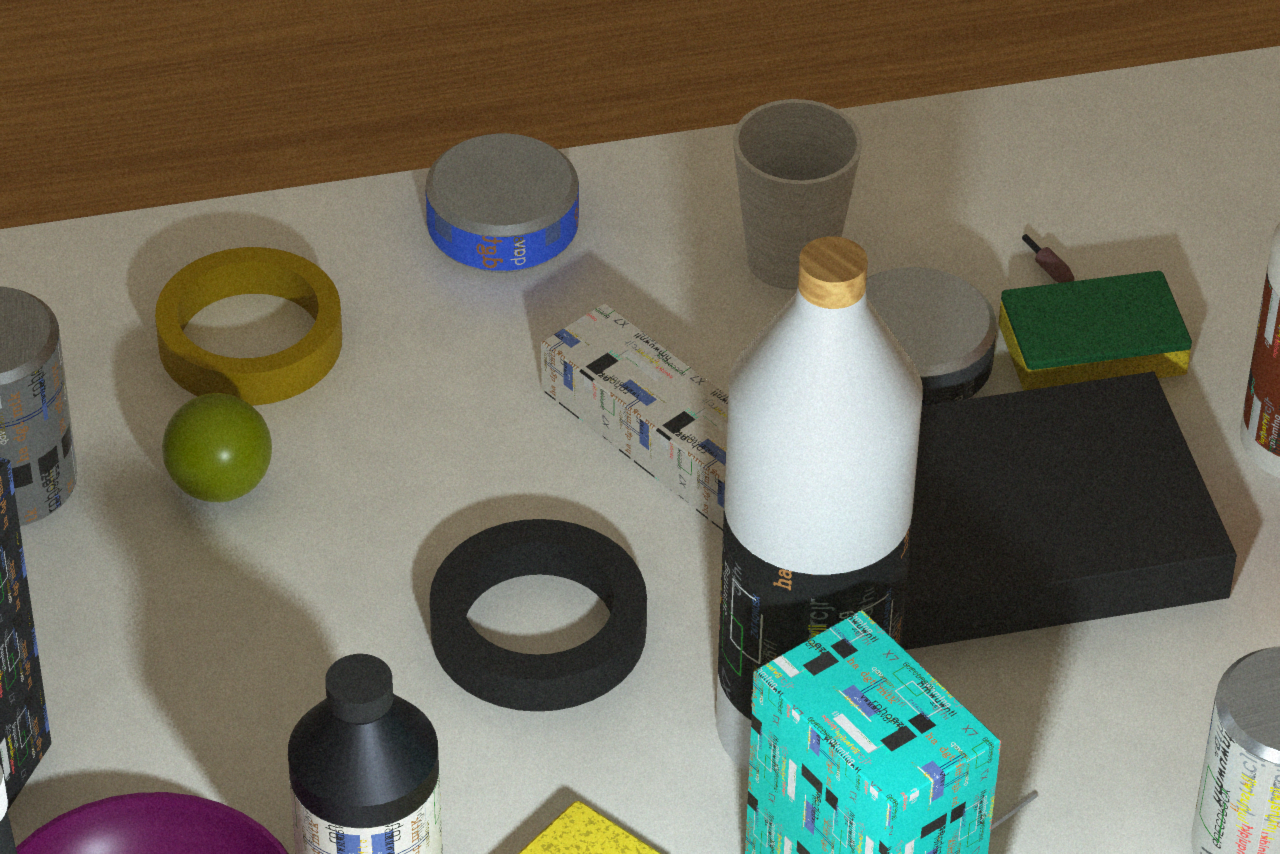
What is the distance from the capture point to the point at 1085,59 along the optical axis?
128.57 inches

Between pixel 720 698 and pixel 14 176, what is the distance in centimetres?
139.0

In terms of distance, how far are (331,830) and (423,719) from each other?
0.065 meters

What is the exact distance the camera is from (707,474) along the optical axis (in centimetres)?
201.5

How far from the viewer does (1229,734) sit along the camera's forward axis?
5.903 feet

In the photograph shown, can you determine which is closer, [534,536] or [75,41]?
[534,536]

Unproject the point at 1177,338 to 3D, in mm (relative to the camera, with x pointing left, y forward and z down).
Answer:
(-288, 2101, -47)

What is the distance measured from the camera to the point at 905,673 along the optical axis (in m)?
1.746

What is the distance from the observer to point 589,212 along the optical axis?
220.6 centimetres

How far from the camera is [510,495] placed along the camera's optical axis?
204.9cm

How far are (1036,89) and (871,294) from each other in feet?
0.792

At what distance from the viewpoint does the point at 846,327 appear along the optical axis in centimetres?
172.9

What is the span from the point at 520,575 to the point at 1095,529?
0.964 feet

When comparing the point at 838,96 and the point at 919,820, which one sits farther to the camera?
the point at 838,96

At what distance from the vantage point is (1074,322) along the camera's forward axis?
2.109m

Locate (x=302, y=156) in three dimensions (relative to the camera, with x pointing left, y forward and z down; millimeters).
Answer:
(273, 3168, -219)

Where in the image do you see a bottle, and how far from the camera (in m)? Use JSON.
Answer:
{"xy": [814, 478], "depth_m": 1.756}

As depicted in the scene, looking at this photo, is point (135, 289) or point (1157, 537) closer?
point (1157, 537)
